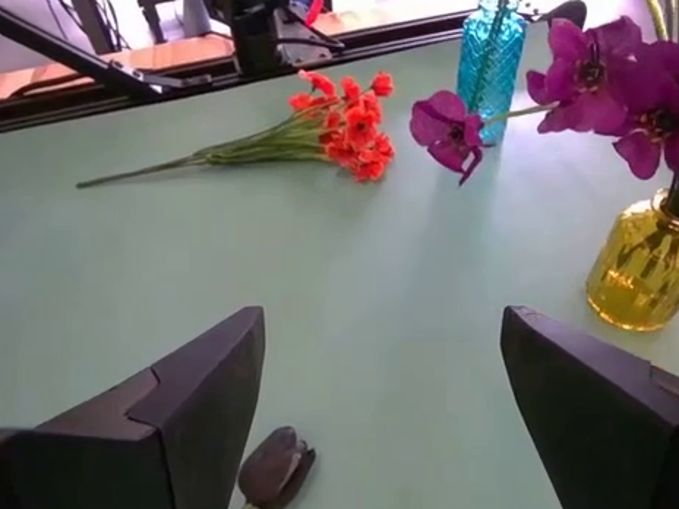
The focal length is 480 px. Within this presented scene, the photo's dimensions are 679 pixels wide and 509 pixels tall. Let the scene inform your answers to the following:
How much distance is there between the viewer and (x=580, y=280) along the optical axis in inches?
14.35

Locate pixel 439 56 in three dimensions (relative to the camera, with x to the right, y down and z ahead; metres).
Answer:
(0.127, -0.251, 0.598)

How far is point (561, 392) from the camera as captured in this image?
0.275 feet

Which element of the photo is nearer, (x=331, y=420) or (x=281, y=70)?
(x=331, y=420)

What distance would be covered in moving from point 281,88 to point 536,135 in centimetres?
29.5

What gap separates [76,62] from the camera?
526 mm

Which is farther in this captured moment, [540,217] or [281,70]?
[281,70]

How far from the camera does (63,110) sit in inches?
22.60

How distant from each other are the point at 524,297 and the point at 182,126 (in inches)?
15.86

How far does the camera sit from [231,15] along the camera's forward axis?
52.6cm

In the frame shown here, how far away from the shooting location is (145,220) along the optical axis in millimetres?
445

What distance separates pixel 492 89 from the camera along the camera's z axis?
1.429ft

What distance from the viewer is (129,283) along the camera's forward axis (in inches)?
15.61

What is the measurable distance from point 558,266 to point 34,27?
1.835 feet

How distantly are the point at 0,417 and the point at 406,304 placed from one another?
29.1 cm

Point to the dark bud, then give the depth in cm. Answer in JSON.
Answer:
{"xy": [275, 467], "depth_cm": 26.3}

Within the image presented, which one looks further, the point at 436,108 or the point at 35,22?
the point at 35,22

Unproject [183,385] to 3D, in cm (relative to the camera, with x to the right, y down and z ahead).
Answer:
(-2.2, 1.9, 6.9)
